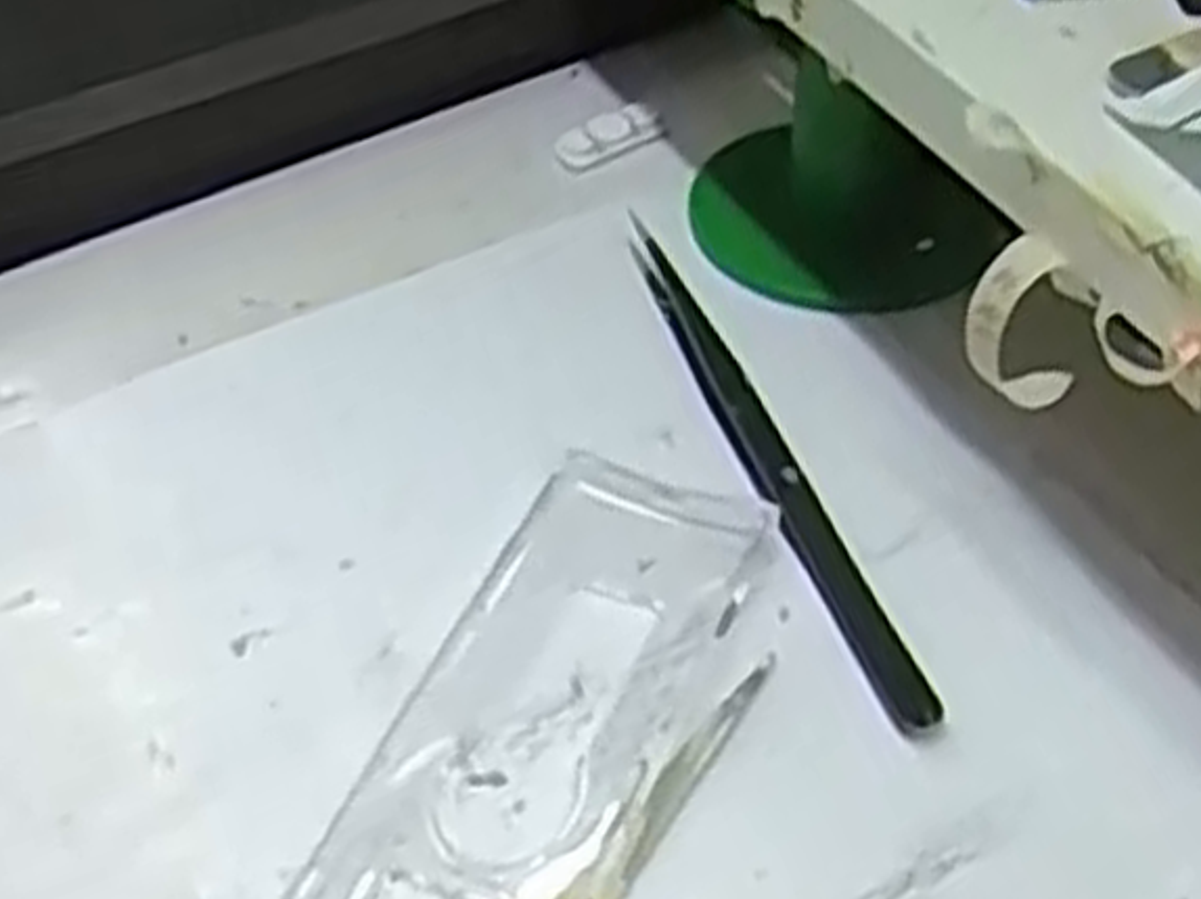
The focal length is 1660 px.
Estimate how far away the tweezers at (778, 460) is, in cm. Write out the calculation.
Edges: (632, 237), (928, 733)
Actual size across the view: about 11.1 cm
Apparent size = sqrt((928 - 632)^2 + (733 - 237)^2) = 578 px
Depth = focal length * actual size / apparent size = 1660 * 11.1 / 578 = 31.9 cm
